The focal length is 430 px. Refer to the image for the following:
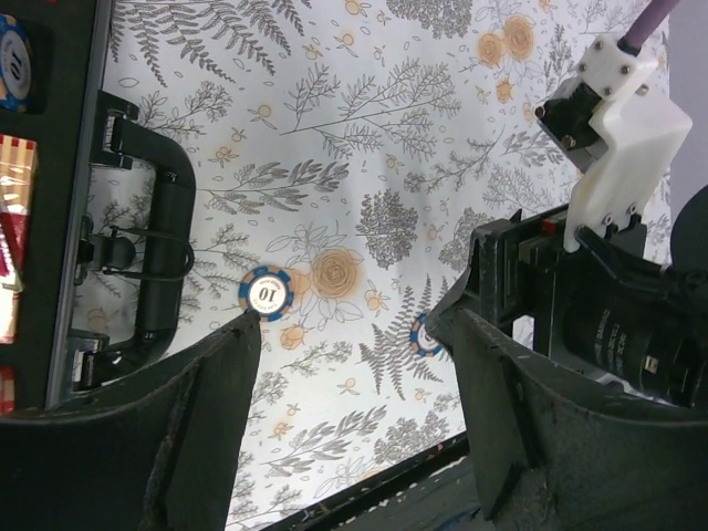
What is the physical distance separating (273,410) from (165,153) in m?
0.193

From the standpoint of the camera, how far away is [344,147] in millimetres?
329

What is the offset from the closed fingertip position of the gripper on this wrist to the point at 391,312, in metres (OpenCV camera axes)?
(0.027, 0.019, 0.215)

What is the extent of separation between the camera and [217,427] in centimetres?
10.5

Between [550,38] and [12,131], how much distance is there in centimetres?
45.1

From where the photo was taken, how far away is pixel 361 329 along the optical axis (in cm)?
35.1

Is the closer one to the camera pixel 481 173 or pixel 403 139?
pixel 403 139

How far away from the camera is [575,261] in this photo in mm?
197

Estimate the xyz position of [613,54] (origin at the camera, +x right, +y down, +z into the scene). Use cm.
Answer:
(9.9, -8.3, 16.8)

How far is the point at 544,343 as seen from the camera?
0.208 metres

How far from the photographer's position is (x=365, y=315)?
352 mm

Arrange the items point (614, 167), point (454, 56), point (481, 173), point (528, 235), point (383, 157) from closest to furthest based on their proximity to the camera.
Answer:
point (614, 167) → point (528, 235) → point (383, 157) → point (454, 56) → point (481, 173)

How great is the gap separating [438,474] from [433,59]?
1.220ft

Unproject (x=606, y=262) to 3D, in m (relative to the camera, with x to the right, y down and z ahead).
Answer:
(0.112, -0.002, 0.195)

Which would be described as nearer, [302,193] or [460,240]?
[302,193]

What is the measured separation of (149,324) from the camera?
25.3cm

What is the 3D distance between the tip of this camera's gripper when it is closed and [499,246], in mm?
85

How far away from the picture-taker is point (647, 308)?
6.99 inches

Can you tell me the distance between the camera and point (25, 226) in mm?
190

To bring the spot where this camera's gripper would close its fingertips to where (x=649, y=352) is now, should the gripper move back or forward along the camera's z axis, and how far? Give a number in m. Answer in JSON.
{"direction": "forward", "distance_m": 0.023}

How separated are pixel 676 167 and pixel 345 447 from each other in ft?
1.816

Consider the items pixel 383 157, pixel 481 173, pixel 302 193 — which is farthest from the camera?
pixel 481 173

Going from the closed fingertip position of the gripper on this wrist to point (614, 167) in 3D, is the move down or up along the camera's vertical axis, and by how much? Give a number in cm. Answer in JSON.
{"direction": "up", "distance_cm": 6.1}

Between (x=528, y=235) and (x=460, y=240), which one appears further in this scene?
(x=460, y=240)

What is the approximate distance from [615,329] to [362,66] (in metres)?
0.255

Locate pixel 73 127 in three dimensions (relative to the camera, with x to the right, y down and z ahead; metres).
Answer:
(-0.135, -0.065, 0.201)
